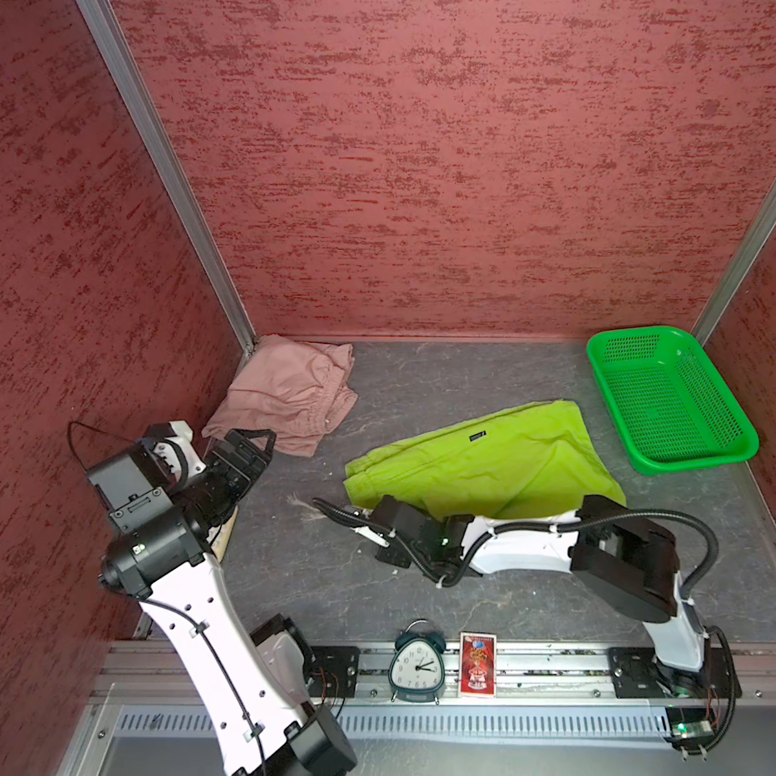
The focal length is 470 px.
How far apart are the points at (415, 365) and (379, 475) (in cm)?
33.5
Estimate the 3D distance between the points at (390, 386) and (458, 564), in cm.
57.8
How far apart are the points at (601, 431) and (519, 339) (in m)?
0.36
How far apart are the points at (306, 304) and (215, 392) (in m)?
0.30
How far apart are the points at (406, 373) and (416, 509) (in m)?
0.54
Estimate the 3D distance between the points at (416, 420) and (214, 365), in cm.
50.0
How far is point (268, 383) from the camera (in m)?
1.11
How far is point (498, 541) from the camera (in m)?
0.59
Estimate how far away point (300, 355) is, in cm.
112.2
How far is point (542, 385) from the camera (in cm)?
114.7
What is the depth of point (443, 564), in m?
0.65
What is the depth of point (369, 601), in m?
0.83
